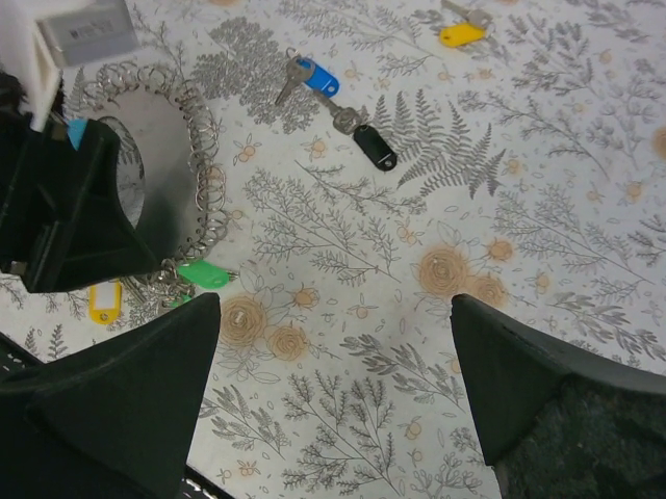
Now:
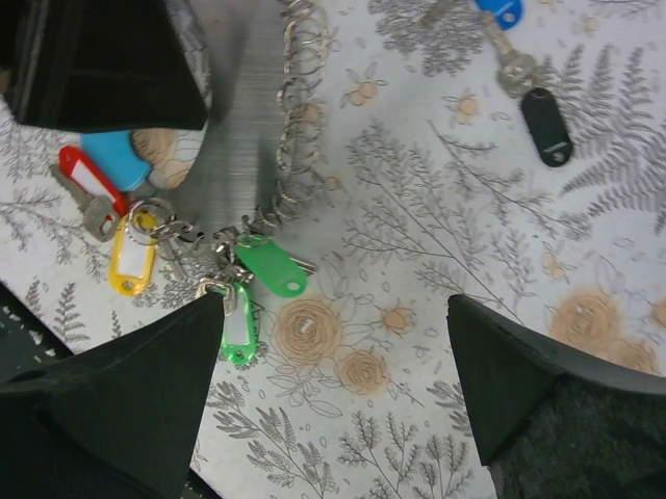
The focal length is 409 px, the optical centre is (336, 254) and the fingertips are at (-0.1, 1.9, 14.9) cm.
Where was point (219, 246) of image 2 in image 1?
[166, 272]
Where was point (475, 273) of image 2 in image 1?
[352, 253]
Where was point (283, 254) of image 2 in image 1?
[213, 267]
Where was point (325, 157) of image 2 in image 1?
[229, 198]
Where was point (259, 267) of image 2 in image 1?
[197, 278]
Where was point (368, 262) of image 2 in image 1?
[274, 261]
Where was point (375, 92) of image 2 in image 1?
[254, 151]
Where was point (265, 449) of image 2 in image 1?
[226, 422]
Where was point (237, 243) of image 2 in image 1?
[178, 265]
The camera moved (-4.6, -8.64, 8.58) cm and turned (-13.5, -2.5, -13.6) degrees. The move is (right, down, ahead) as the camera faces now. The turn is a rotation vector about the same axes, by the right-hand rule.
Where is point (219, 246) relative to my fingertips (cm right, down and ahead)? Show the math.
Match in image 1: (166, 272)
Lens distortion: small
Corrected for the turn = (166, 272) rotated by (13.5, 2.5, 13.6) degrees = (194, 137)
Parallax in y = 137 - 246 = -109 px
Pixels from centre = 137 - 254 = -117 px
Depth = (focal length * move down - pixels from centre * move ahead) / parallax = (409 * (-8.64) - (-117) * 8.58) / (-109) = (-3533.76 - (-1003.86)) / (-109) = -2529.9 / (-109) = 23.2 cm
Right of the camera = (x - centre x) * depth / focal length = (219 - 336) * 23.2 / 409 = -6.6 cm
Down from the camera = (y - centre y) * depth / focal length = (246 - 254) * 23.2 / 409 = -0.5 cm
From the fingertips = (right, down, depth) - fingertips = (-6.6, -0.5, 23.2) - (-0.1, 1.9, 14.9) = (-6.5, -2.4, 8.3) cm
Would the fingertips close on that exact spot? no
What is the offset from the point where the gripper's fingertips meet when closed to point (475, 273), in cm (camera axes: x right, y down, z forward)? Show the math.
Match in image 1: (352, 253)
Lens distortion: small
Corrected for the turn = (352, 253) rotated by (13.5, 2.5, 13.6) degrees = (382, 162)
Parallax in y = 162 - 273 = -111 px
Pixels from centre = 162 - 254 = -92 px
Depth = (focal length * move down - pixels from centre * move ahead) / parallax = (409 * (-8.64) - (-92) * 8.58) / (-111) = (-3533.76 - (-789.36)) / (-111) = -2744.4 / (-111) = 24.7 cm
Right of the camera = (x - centre x) * depth / focal length = (475 - 336) * 24.7 / 409 = 8.4 cm
Down from the camera = (y - centre y) * depth / focal length = (273 - 254) * 24.7 / 409 = 1.1 cm
From the fingertips = (right, down, depth) - fingertips = (8.4, 1.1, 24.7) - (-0.1, 1.9, 14.9) = (8.5, -0.8, 9.8) cm
Would the fingertips close on that exact spot? no
